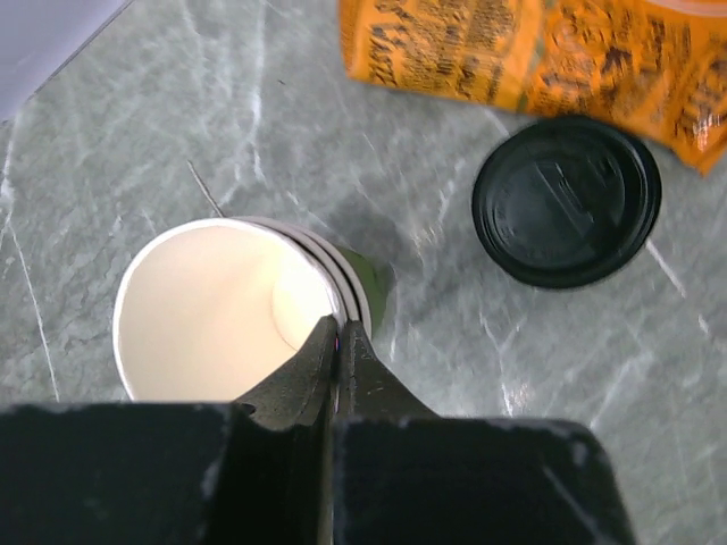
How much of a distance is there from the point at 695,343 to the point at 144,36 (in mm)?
421

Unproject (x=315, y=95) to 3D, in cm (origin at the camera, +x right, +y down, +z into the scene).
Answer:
(-3.1, -12.0, 29.7)

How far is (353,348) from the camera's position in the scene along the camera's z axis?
112 mm

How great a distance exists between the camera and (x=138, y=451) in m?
0.032

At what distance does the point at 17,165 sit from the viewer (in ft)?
1.148

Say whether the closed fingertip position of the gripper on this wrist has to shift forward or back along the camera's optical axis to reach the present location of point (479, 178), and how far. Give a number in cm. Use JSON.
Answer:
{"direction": "forward", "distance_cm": 9.9}

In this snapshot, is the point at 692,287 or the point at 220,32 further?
the point at 220,32

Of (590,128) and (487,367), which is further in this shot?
(487,367)

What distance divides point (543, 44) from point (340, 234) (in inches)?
6.34

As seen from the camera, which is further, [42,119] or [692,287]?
[42,119]

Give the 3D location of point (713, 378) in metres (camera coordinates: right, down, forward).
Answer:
(0.213, 0.063, 0.266)

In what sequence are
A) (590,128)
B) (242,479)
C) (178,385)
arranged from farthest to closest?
(590,128) → (178,385) → (242,479)

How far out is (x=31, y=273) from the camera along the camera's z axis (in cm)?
35.7

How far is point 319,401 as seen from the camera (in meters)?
0.081

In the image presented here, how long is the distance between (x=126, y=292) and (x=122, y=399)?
24.1 centimetres

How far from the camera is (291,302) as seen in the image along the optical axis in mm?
219

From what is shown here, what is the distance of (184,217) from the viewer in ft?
1.067

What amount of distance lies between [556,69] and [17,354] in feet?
1.470

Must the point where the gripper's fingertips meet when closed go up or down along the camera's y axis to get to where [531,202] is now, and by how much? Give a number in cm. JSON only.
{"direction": "up", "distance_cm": 5.8}

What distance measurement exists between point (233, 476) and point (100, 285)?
36.4 cm

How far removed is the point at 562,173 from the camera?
9.47 inches

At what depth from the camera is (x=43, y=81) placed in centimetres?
33.8

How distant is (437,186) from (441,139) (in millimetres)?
30

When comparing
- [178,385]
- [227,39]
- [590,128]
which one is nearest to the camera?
[178,385]

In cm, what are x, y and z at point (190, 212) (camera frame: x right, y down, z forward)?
(-12.5, -4.6, 32.4)

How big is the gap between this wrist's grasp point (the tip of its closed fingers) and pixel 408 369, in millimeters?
165

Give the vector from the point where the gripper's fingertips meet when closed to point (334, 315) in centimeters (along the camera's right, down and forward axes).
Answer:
(-0.3, -0.5, -0.8)
